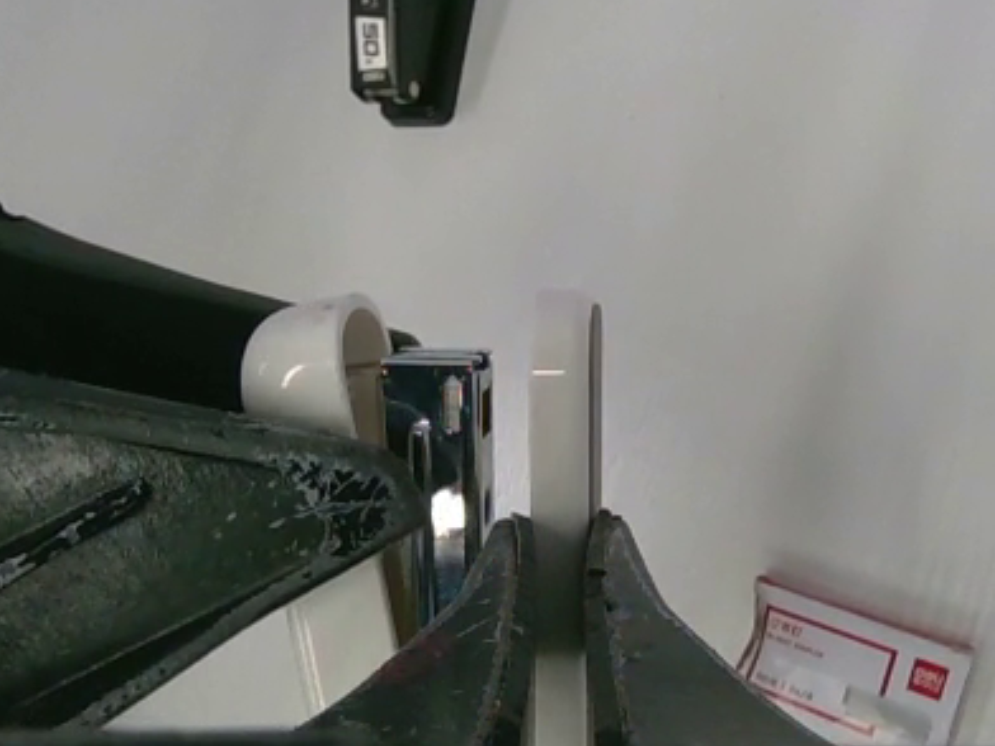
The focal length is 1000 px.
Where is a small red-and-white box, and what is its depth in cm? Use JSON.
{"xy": [866, 681], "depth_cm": 29.6}
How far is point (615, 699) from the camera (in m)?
0.08
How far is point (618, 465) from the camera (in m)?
0.35
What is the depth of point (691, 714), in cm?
7.9
